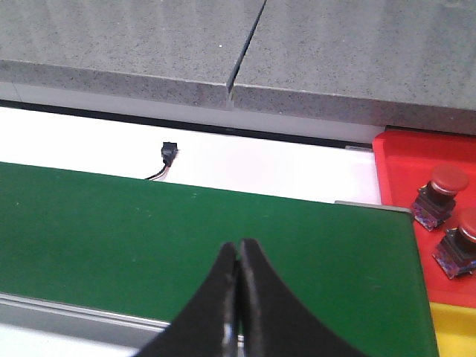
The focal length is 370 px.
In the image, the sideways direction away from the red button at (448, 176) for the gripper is left.
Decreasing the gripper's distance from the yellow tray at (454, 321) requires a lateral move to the right.
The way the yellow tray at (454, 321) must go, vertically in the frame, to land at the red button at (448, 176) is up.
